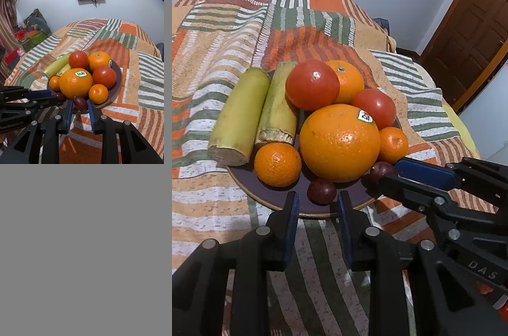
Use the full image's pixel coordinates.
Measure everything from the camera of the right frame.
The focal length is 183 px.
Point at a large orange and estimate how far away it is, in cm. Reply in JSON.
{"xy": [340, 143], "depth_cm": 12.4}
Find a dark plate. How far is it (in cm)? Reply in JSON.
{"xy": [249, 180], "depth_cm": 13.8}
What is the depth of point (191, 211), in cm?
11.9
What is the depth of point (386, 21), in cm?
109.9
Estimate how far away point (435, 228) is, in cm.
8.0
